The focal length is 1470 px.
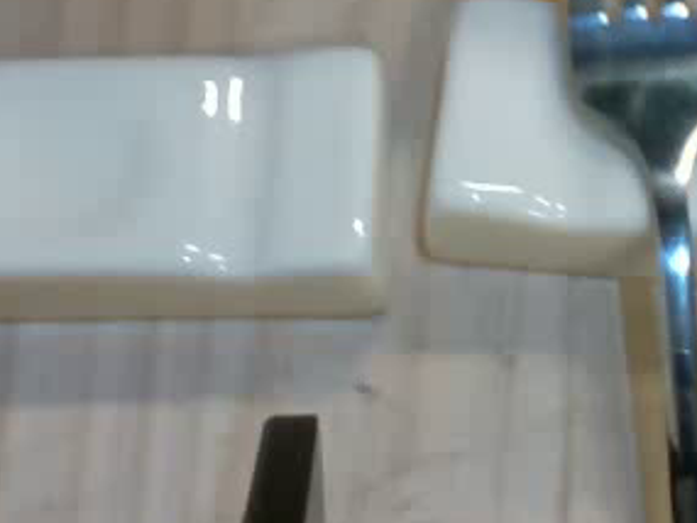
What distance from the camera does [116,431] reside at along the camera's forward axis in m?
0.252

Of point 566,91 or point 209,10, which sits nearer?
point 566,91

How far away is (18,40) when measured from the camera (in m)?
0.275

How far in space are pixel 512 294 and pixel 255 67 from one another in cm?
5.8

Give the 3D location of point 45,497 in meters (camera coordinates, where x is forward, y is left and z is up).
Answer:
(0.251, 0.051, -0.039)

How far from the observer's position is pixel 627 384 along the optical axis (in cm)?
24.0

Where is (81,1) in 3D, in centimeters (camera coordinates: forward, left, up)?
(27.5, 5.0, 4.9)

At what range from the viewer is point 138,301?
248 mm

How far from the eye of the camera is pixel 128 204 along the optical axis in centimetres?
24.2

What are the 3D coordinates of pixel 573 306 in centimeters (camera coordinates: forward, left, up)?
(24.5, -3.7, -0.8)

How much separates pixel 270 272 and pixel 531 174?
4.5 centimetres

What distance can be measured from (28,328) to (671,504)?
0.112 meters

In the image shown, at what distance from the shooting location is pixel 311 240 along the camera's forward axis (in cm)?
23.6

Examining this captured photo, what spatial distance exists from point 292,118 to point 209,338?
41 mm

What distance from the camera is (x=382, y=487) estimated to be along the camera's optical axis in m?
0.242

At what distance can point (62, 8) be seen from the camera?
27.6cm

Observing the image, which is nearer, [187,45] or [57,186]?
[57,186]

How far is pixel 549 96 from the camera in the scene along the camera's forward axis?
9.29 inches

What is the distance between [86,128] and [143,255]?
0.084 ft

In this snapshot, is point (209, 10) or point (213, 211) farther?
point (209, 10)
